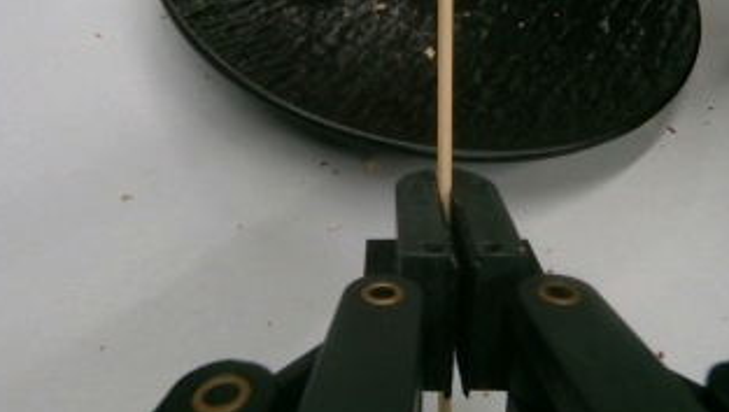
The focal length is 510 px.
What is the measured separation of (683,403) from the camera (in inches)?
1.96

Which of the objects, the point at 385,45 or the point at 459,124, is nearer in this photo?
the point at 459,124

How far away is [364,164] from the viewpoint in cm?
16.2

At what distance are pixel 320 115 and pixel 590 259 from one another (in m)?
0.09

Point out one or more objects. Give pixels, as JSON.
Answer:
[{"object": "skewer", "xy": [446, 45]}]

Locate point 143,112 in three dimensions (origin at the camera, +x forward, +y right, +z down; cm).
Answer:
(16.4, -7.1, -3.0)

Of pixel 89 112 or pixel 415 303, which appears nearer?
pixel 415 303

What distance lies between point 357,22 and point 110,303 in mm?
120

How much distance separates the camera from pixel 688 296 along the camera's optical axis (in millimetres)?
148

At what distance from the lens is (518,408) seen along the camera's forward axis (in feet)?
0.24

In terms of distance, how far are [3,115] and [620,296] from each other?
19.5cm

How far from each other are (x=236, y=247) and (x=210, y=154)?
3.3 cm

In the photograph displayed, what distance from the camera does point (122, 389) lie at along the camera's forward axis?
12.4cm

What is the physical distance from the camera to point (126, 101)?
0.545ft

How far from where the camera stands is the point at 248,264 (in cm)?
14.2

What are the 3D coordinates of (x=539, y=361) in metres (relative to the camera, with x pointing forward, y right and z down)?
(0.063, 0.022, 0.020)

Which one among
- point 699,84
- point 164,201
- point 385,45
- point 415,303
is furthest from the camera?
point 699,84

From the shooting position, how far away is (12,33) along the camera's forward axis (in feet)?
0.58
